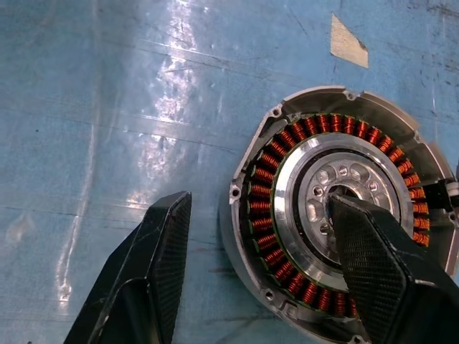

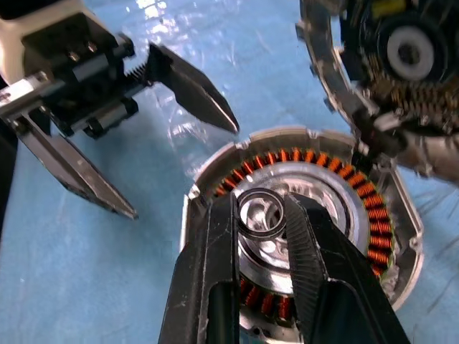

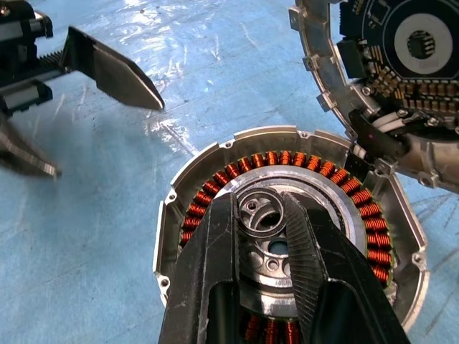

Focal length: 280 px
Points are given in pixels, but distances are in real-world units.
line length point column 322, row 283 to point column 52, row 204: 0.15 m
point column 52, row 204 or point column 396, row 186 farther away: point column 52, row 204
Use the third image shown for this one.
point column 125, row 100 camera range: 0.17 m
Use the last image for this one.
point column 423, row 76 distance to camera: 0.08 m
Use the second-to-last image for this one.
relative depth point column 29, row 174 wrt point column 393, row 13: 0.12 m
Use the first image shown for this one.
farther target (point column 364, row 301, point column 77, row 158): point column 77, row 158
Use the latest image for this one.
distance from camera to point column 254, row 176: 0.12 m
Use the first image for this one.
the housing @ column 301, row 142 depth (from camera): 0.11 m
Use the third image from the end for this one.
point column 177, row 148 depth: 0.13 m
